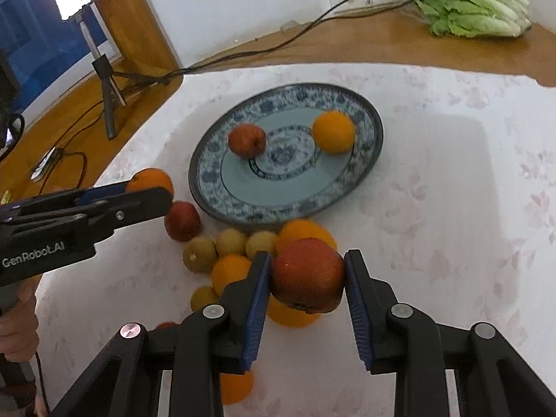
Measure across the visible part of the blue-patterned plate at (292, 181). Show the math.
Actual size ~ 17.3 cm
Opposite edges: (191, 191), (379, 116)
Size in pixels = sqrt((379 - 191)**2 + (191 - 116)**2) = 202 px
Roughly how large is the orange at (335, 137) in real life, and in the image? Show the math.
Actual size ~ 3.5 cm
Opposite edges: (327, 112), (340, 153)
Size in pixels = sqrt((340 - 327)**2 + (153 - 112)**2) = 43 px
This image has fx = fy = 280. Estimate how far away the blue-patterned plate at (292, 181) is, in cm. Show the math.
Depth = focal length * actual size / size in pixels = 280 * 17.3 / 202 = 24.0 cm
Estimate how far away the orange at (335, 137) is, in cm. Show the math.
Depth = focal length * actual size / size in pixels = 280 * 3.5 / 43 = 22.8 cm
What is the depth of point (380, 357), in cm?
6.2
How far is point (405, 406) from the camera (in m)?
0.043
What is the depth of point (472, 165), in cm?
19.7
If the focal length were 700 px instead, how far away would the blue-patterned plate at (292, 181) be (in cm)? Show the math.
Depth = focal length * actual size / size in pixels = 700 * 17.3 / 202 = 60.0 cm
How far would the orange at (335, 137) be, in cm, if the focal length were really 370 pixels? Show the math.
Depth = focal length * actual size / size in pixels = 370 * 3.5 / 43 = 30.1 cm
